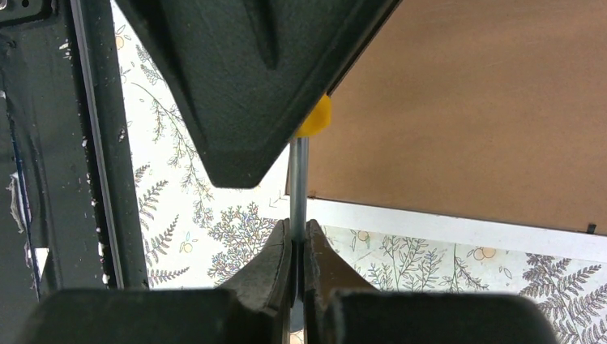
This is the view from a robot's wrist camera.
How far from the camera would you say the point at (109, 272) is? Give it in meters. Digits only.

0.286

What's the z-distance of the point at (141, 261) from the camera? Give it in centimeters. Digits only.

28.4

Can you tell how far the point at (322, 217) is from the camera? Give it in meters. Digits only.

0.246

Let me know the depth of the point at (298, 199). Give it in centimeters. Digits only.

10.9

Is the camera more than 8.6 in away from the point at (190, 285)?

Yes

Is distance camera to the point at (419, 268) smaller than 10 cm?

No

